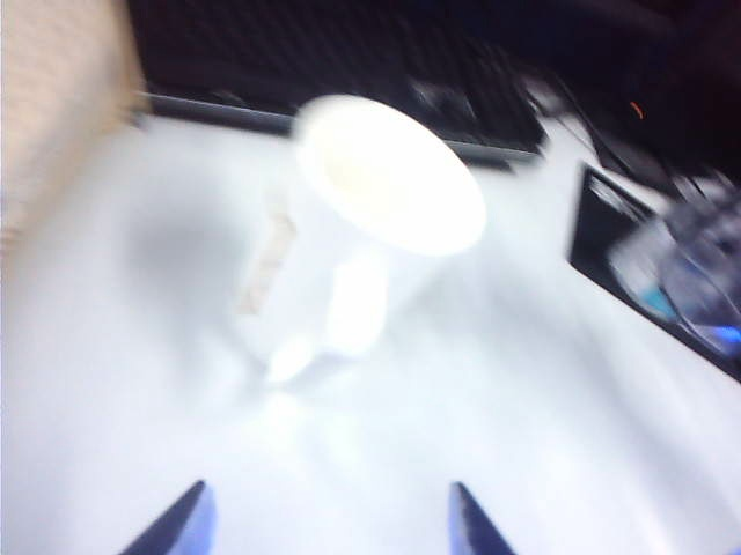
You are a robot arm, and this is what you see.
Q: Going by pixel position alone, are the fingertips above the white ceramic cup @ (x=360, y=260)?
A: no
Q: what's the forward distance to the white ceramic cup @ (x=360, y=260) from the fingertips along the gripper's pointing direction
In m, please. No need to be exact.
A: 0.11
